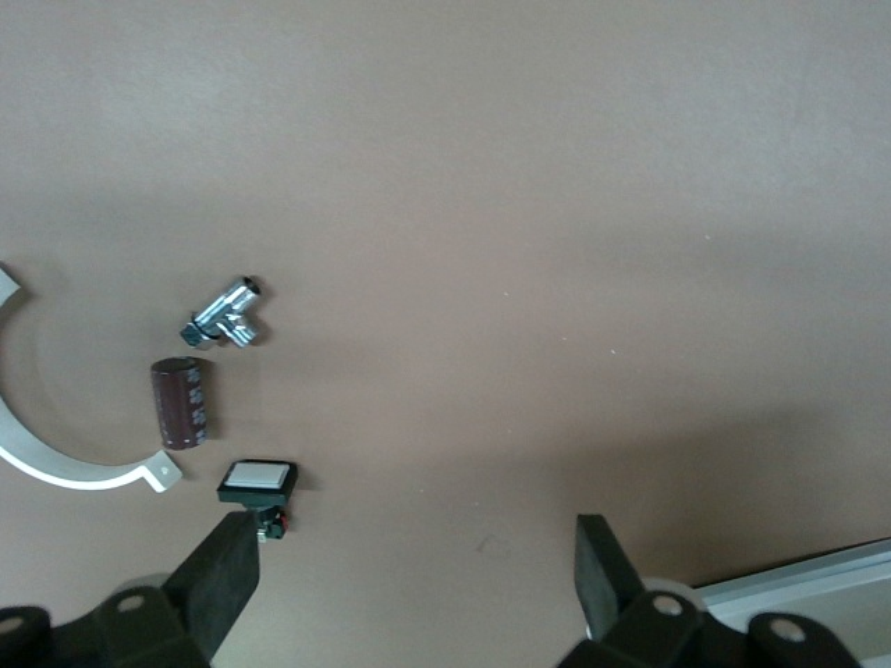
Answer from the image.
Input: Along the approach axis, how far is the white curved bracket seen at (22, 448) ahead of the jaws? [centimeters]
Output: 23.4 cm.
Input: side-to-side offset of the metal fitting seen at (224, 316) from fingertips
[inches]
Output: Left 5.5 in.
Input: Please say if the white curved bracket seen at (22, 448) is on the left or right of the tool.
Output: Left.
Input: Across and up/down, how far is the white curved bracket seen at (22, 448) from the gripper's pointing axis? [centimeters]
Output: Left 31.0 cm, down 4.0 cm.
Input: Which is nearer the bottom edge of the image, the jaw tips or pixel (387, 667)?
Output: Pixel (387, 667).
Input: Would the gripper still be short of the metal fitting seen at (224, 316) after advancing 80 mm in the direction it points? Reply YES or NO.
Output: YES.
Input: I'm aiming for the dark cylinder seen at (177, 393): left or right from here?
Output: Left.
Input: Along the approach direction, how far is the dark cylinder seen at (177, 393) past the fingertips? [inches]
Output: 8.1 in.
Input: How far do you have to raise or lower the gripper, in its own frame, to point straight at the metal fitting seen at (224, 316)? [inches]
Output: Up 2.4 in.
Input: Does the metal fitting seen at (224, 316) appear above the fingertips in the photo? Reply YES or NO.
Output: YES.
